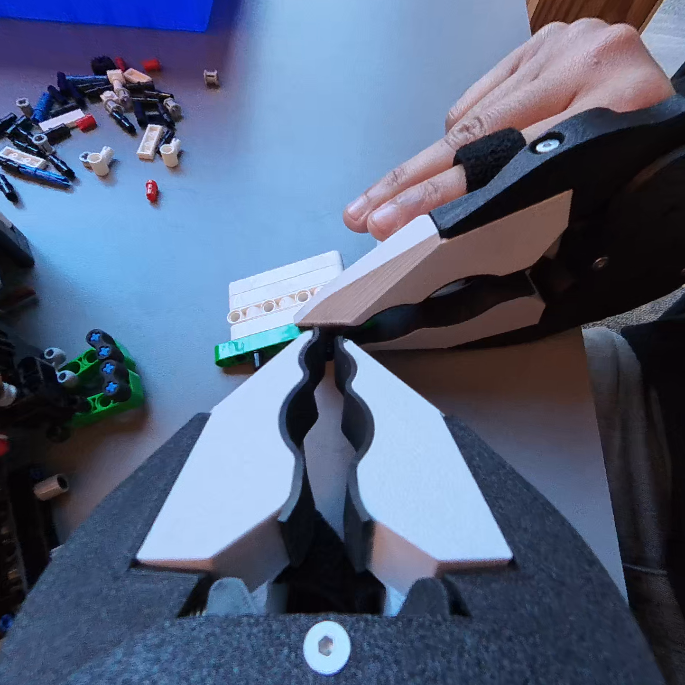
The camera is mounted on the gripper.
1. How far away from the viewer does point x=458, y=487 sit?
Around 7.5 cm.
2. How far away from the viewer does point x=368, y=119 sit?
Around 25.2 cm.
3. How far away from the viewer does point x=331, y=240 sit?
Around 20.7 cm.
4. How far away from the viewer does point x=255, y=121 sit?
Around 24.4 cm.
